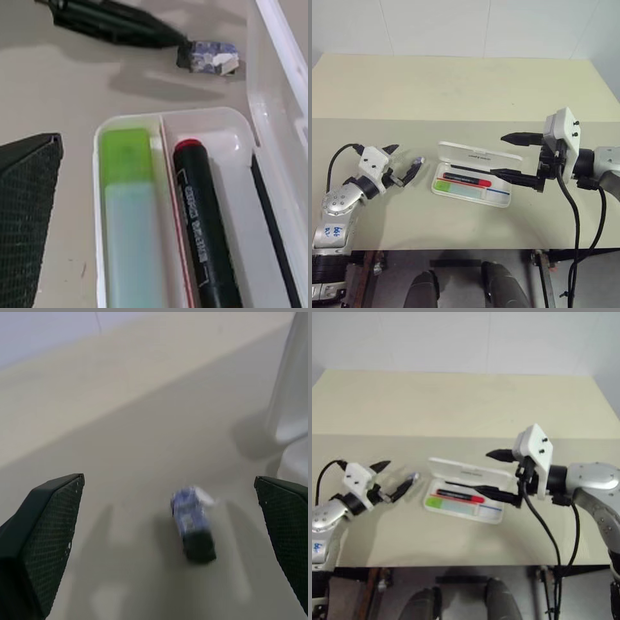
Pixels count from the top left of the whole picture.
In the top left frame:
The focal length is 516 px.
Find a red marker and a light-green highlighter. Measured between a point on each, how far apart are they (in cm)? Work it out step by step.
Red marker: at (209, 266), depth ≈ 22.9 cm
Light-green highlighter: at (132, 242), depth ≈ 24.1 cm
Gap in the image plane ≈ 3.7 cm
Depth gap = 24.1 - 22.9 = 1.2 cm
Distance = sqrt(gap in the image plane^2 + depth gap^2) = sqrt(3.7^2 + 1.2^2) = 3.9 cm
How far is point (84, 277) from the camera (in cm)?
23.0
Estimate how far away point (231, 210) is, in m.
0.258
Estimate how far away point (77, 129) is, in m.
0.284
